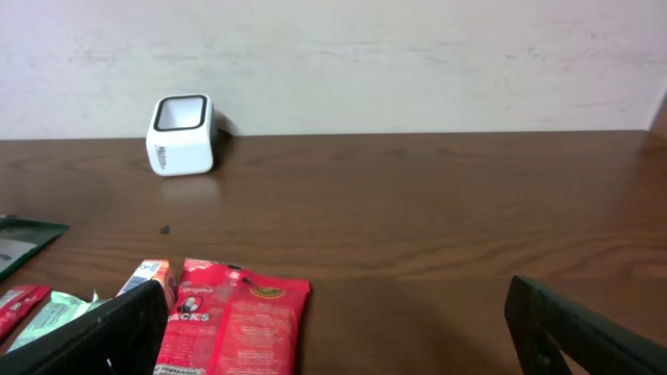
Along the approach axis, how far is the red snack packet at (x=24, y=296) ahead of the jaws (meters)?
About 0.156m.
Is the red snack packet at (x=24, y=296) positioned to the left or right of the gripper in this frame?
Looks like left.
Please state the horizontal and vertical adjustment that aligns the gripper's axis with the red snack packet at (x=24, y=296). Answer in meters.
Shift 0.273m left and 0.142m down.
